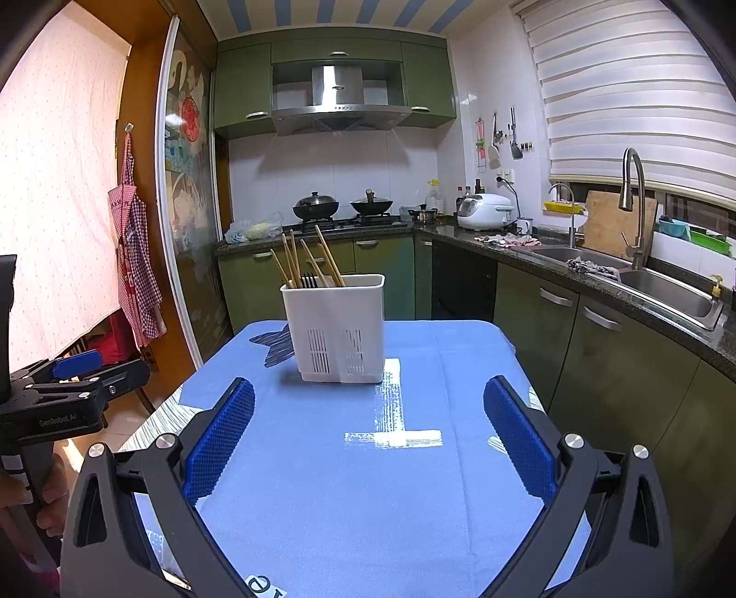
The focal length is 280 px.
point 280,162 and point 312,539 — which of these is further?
point 280,162

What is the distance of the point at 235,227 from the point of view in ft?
5.789

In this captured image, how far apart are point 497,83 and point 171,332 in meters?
2.410

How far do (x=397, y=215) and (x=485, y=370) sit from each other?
2.017 meters

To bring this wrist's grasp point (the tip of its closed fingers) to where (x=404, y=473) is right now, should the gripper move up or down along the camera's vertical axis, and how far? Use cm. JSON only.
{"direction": "down", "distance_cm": 14.6}

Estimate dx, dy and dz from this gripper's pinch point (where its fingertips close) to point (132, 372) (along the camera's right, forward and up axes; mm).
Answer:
(-155, 7, -9)

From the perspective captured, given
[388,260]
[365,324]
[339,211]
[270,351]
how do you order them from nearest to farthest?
[365,324], [270,351], [388,260], [339,211]

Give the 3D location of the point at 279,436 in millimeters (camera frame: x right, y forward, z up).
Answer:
(-111, 325, -171)

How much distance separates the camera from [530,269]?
0.786 m

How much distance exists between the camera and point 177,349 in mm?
1170

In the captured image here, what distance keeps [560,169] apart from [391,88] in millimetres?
1456

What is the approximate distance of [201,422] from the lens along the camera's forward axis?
7.8cm

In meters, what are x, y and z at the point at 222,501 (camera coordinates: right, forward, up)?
(-0.154, 0.221, -0.213)

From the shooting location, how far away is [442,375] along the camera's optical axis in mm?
430

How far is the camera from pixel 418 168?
2.179 meters

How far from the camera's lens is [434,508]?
0.713 feet

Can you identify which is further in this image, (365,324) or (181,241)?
(181,241)

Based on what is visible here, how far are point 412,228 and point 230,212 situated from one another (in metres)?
1.381

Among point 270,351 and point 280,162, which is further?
point 280,162

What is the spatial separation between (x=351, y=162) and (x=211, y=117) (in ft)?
3.763

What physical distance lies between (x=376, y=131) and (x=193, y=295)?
183.5 centimetres

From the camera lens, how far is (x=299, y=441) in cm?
31.7

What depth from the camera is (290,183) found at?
2.017 meters

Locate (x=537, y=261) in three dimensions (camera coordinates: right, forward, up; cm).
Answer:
(54.8, 77.6, 13.4)

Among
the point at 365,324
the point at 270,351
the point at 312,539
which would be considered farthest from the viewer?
the point at 270,351

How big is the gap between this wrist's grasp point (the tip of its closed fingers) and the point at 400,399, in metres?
0.279

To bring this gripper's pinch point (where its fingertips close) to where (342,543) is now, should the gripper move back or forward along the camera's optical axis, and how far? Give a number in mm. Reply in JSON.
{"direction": "forward", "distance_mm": 58}
